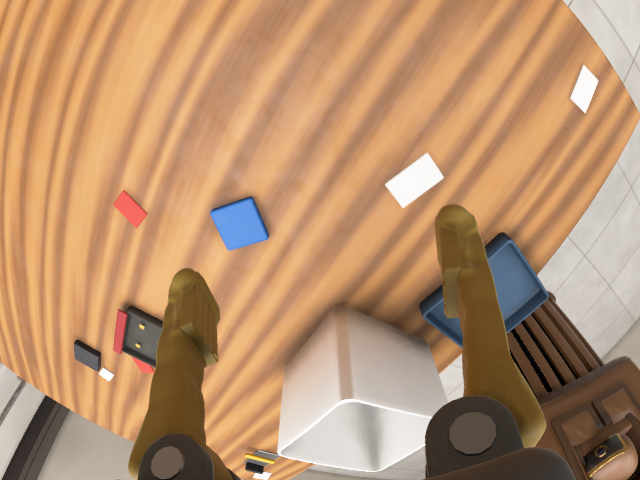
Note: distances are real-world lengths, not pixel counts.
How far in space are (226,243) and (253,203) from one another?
56 millimetres

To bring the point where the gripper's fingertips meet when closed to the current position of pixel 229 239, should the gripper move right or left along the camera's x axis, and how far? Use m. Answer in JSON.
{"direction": "left", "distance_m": 0.096}

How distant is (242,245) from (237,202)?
4.9 cm

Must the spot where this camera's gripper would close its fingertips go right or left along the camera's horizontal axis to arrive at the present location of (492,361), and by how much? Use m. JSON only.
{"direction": "right", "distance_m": 0.039}

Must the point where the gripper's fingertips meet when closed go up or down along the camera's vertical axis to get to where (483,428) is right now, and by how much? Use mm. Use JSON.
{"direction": "down", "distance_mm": 23}

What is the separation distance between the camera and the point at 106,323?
1.339ft

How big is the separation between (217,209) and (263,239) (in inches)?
2.27

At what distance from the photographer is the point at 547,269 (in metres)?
1.25

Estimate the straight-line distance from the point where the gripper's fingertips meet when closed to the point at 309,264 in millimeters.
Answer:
223

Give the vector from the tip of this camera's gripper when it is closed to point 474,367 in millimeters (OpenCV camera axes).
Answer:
(35, 18, -74)

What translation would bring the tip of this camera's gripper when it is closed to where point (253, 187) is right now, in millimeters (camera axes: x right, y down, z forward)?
(-67, -64, 178)

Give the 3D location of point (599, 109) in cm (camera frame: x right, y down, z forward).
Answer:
(34.6, -16.2, 26.1)

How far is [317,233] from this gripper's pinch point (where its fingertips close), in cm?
20.5

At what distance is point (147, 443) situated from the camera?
0.06m

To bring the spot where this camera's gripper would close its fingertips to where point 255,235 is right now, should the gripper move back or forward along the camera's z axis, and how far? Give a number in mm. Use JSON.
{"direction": "forward", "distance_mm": 193}

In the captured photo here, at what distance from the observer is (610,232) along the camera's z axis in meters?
1.16

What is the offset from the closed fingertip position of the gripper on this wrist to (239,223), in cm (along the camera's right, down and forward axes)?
(-8.3, -2.8, 18.6)

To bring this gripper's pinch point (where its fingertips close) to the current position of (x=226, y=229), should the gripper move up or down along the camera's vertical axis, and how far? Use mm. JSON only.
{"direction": "up", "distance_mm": 22}

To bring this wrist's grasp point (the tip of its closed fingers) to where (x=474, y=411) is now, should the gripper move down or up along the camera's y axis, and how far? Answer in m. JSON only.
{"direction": "down", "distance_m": 0.022}

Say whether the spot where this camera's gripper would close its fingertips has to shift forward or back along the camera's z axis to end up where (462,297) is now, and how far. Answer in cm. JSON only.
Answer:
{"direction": "back", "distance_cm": 5.1}
